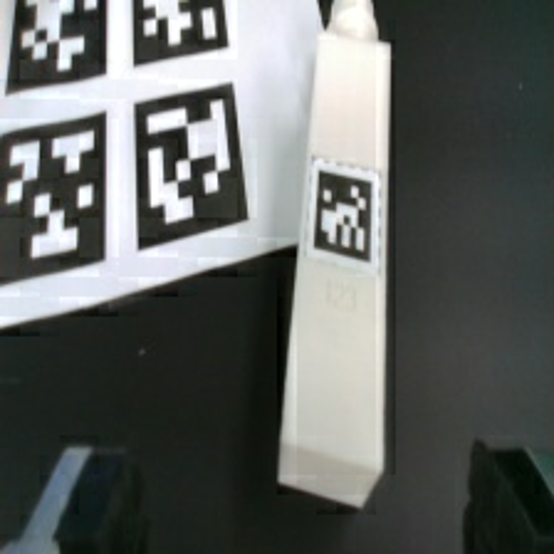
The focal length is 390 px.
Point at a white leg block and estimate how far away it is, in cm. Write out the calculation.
Position in the image: (340, 273)
Opposite edges: (297, 249), (386, 255)
Size in the image = √((386 − 297)² + (255 − 249)²) = 89 px
True size ≈ 3.1 cm
Distance from the camera = focal length × true size ÷ size in the image = 390 × 3.1 ÷ 89 = 13.6 cm
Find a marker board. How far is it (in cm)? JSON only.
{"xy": [124, 149], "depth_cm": 18.3}
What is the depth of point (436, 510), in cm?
13.9
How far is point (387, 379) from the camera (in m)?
0.153
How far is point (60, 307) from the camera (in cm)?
15.9
